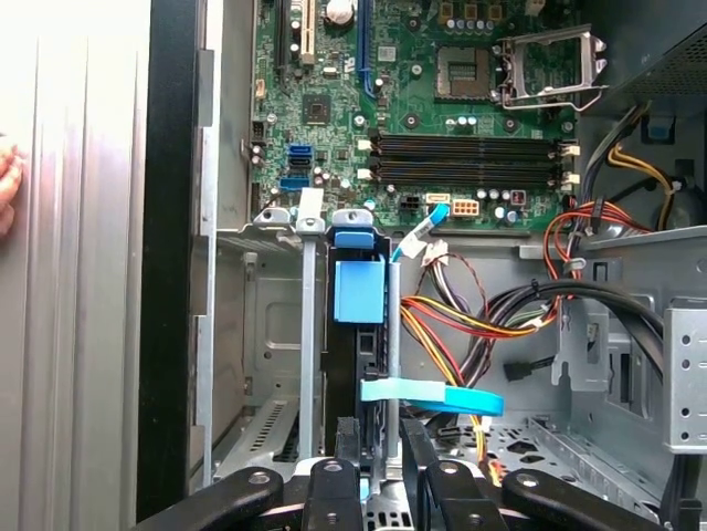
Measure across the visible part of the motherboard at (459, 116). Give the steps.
Physical size ≈ 24.5 cm
Edge pixels: (253, 116), (574, 116)
Apparent size = 574 - 253 = 321 px
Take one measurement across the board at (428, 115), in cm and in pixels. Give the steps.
Physical size ≈ 24.4 cm
Edge pixels: (253, 115), (573, 115)
Apparent size = 573 - 253 = 320 px
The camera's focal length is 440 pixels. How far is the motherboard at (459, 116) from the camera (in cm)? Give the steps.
Distance = focal length · physical size / apparent size = 440 · 24.5 / 321 = 33.6 cm
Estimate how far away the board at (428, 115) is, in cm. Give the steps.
Distance = focal length · physical size / apparent size = 440 · 24.4 / 320 = 33.5 cm
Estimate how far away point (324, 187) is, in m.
0.328
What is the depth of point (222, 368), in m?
0.268
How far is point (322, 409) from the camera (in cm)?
19.3
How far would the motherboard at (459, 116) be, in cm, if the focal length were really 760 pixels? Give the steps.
Distance = focal length · physical size / apparent size = 760 · 24.5 / 321 = 58.0 cm
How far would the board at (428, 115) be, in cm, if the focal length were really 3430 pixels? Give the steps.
Distance = focal length · physical size / apparent size = 3430 · 24.4 / 320 = 261.5 cm
